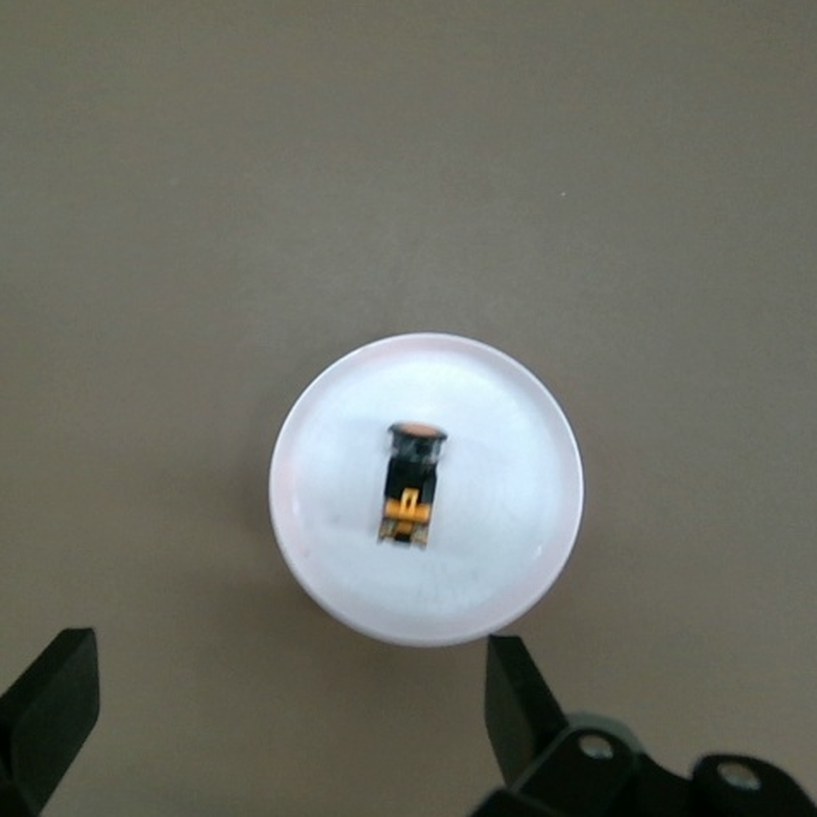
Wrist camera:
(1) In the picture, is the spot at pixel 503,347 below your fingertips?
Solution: no
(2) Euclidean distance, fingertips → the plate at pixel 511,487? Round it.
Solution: roughly 26 cm
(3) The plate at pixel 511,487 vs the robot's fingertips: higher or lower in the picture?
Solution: higher
